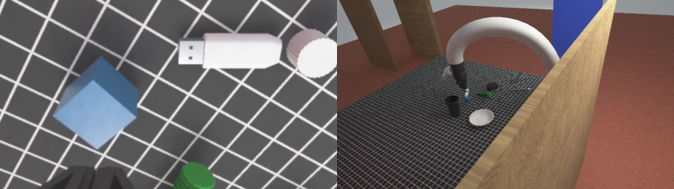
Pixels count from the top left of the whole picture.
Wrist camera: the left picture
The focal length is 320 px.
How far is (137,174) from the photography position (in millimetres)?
197

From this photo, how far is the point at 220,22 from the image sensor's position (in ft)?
0.50

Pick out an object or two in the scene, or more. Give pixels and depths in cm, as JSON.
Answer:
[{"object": "USB stick", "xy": [230, 50], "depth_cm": 15.1}, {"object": "cap", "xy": [313, 53], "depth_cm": 14.9}, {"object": "block", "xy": [97, 104], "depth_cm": 14.1}]

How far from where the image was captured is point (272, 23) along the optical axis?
0.508 ft

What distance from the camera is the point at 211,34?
0.15 m

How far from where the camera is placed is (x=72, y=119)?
0.14 m

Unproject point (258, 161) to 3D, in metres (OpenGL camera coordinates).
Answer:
(0.055, -0.040, -0.197)

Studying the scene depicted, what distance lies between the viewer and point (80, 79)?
6.07 inches

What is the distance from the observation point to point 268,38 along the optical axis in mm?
151

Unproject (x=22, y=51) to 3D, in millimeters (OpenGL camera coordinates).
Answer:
(-70, 21, -155)

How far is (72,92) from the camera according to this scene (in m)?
0.15
